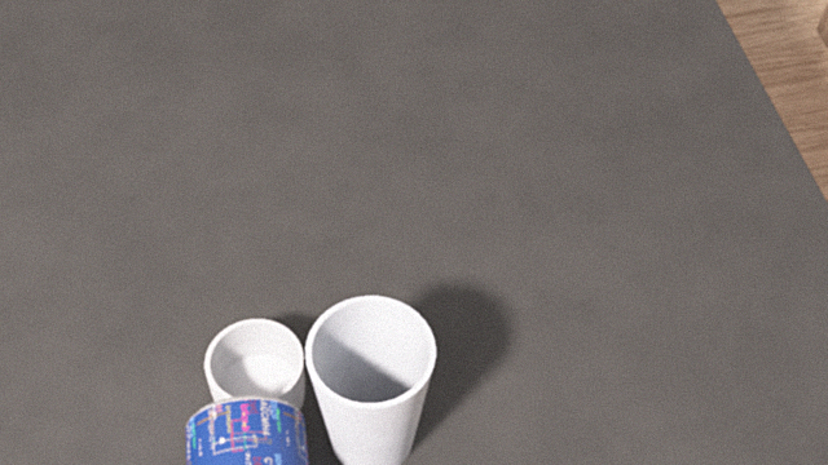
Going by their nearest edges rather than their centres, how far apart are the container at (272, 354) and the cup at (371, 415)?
20 mm.
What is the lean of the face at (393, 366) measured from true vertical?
6°.
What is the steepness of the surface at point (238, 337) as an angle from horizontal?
89°.
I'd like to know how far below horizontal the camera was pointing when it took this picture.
54°.
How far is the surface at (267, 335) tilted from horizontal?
89°.
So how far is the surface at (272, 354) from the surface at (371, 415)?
153 mm.
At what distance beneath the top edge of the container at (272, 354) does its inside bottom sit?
40 mm.
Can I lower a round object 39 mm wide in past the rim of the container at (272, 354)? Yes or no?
Yes.
